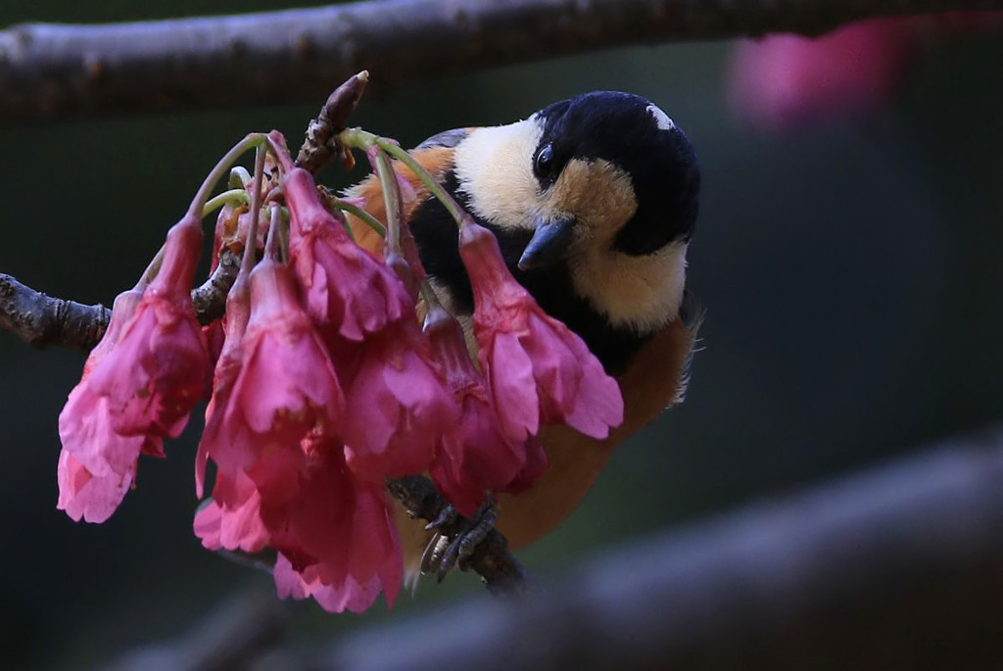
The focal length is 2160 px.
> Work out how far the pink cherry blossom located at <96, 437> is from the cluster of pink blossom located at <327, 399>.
approximately 24 mm
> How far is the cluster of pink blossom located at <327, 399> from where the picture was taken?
approximately 196 mm
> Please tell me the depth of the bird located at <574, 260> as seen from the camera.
approximately 285 mm
